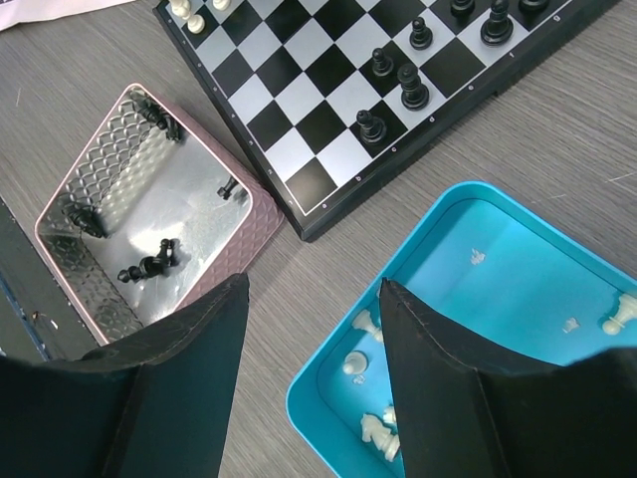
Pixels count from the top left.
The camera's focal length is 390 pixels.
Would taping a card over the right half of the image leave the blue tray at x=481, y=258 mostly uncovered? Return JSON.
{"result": "no"}
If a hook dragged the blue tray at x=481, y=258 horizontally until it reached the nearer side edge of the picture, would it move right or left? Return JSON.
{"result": "right"}
